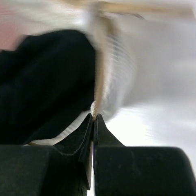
The estimated distance from the surface at [160, 139] to the surface at [183, 54] is 5.4 inches.
From the lens, the surface at [119, 78] is about 10.5 inches away.
The distance from the camera to the surface at [166, 179] comes out to 1.2 inches.
Out of the surface at [183, 54] and the surface at [123, 38], closest to the camera is the surface at [183, 54].
Measured from the camera, the surface at [160, 139] is 10.0 inches away.
Measured in 3D, the distance from the surface at [119, 78] to the surface at [187, 29] is 4.8 inches.
